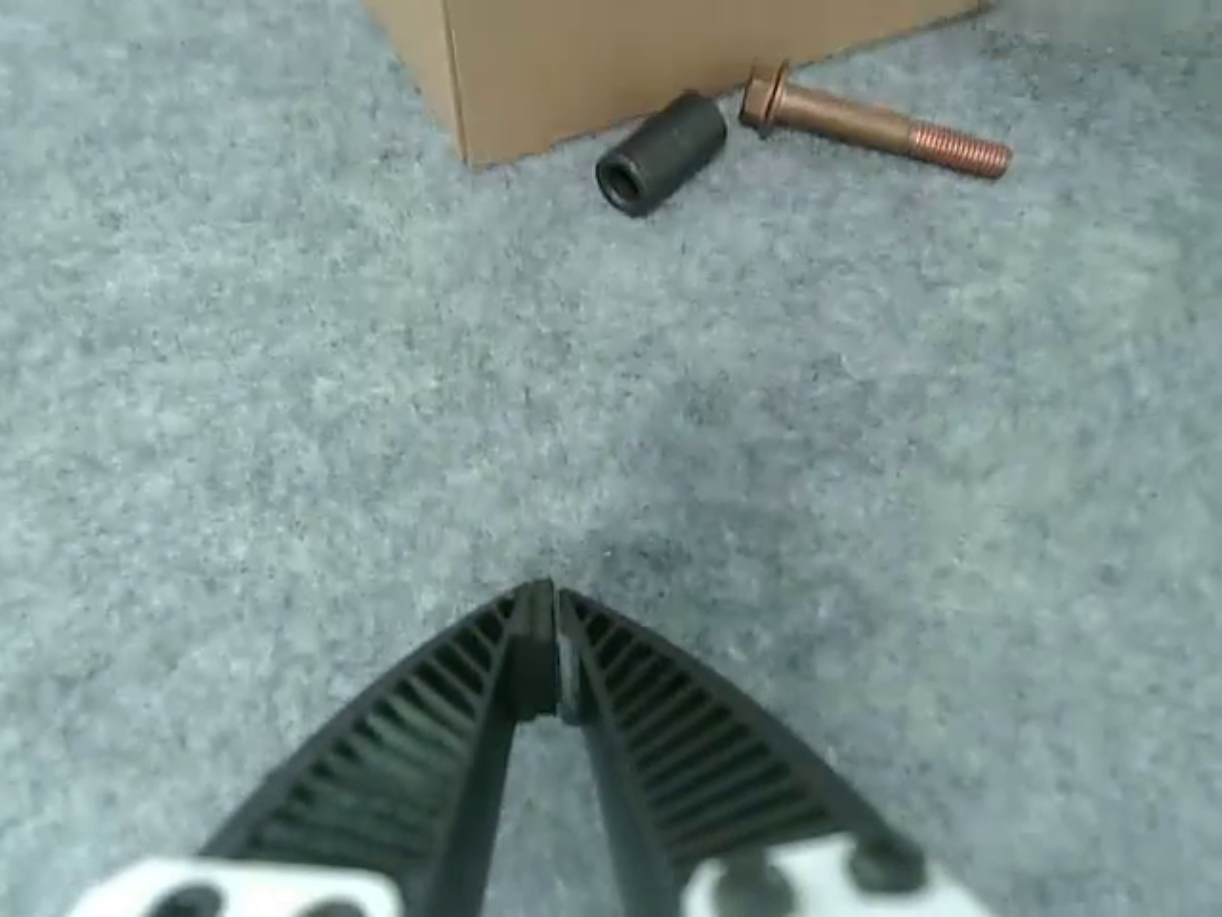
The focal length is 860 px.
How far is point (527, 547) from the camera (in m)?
0.185
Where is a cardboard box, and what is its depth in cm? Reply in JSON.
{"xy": [520, 75], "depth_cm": 21.4}
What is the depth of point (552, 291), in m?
0.216
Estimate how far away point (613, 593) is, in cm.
18.1
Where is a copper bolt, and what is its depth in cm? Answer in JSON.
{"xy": [774, 100], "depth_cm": 23.3}
